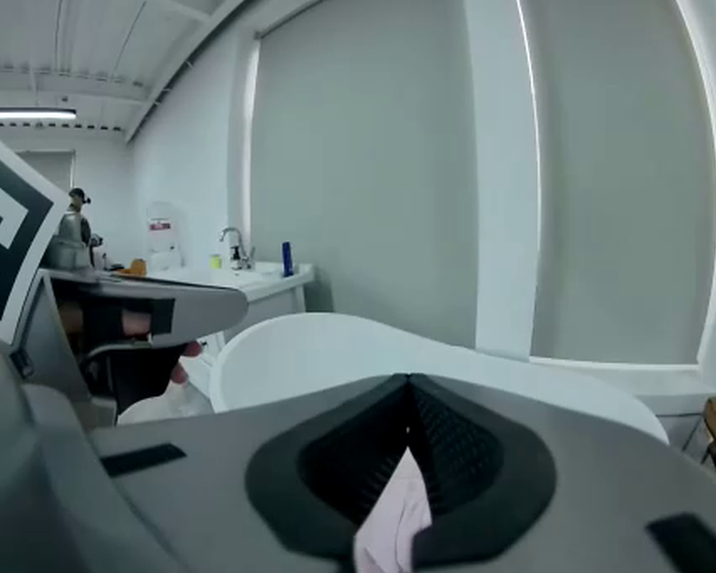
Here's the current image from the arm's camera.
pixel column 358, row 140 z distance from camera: 1164 millimetres
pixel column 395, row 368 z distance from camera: 1042 millimetres
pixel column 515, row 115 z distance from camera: 629 millimetres
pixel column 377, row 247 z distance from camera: 1238 millimetres
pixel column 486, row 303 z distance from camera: 845 millimetres
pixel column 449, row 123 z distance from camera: 889 millimetres
